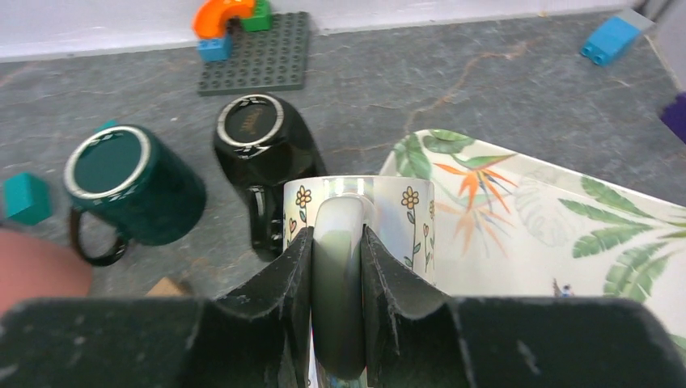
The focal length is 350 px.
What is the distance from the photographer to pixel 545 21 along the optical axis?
416mm

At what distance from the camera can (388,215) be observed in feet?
0.538

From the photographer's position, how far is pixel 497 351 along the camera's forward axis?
3.2cm

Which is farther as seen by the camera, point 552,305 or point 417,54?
point 417,54

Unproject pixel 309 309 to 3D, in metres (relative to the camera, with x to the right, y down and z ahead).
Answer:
(-0.012, 0.042, 0.126)

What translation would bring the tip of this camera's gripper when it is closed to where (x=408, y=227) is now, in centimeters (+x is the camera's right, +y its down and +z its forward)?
(3.4, -0.1, 1.9)

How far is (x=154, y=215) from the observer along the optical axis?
30.0 cm

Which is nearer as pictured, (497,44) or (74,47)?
(497,44)

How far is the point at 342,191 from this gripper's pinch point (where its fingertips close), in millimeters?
24

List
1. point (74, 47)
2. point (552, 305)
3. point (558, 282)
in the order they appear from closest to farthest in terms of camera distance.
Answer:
point (552, 305), point (558, 282), point (74, 47)

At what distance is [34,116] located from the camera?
0.439 meters

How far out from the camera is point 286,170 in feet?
0.851

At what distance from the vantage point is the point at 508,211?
30.7 centimetres

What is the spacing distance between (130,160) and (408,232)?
0.770ft

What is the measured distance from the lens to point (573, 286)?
0.272m

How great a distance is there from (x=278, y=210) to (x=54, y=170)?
0.303 m

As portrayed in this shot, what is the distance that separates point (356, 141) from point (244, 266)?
16.6 centimetres

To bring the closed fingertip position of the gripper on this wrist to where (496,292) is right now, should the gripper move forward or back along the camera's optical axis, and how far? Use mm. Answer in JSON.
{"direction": "forward", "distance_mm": 127}

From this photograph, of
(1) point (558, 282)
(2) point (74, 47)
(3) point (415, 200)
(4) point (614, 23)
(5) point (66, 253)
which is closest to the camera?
(3) point (415, 200)

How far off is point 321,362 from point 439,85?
0.343m

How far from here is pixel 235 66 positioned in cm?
42.5

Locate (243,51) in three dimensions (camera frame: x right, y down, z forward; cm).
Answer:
(-12.3, -18.0, 43.6)

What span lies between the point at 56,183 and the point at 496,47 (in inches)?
20.62

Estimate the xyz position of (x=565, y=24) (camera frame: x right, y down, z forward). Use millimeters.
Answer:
(265, -202, 410)

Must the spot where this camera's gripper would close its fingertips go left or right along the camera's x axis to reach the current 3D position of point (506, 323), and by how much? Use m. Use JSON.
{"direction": "right", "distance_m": 0.017}

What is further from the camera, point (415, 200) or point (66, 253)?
point (66, 253)

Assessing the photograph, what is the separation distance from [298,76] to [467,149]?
208 mm
